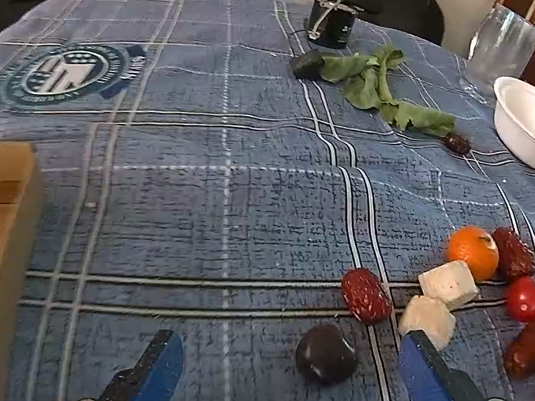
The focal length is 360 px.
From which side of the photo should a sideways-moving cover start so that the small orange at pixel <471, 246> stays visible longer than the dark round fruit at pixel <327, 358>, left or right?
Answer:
left
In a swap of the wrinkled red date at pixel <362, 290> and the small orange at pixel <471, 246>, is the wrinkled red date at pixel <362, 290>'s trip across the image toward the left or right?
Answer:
right
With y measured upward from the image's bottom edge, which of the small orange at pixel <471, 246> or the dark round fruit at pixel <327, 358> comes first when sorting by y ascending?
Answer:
the dark round fruit
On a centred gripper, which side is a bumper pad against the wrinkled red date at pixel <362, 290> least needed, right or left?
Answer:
left
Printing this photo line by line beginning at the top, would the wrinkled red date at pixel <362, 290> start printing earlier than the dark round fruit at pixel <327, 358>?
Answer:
yes
